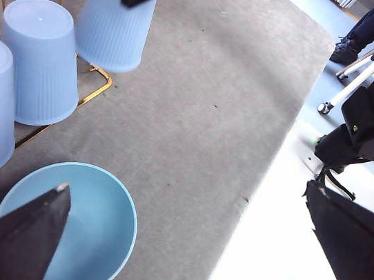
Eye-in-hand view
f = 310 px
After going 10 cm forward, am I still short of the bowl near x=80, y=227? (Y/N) Y
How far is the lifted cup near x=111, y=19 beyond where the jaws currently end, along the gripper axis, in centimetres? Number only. 23.9
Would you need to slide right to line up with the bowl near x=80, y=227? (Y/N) N
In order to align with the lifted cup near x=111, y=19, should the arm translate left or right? left
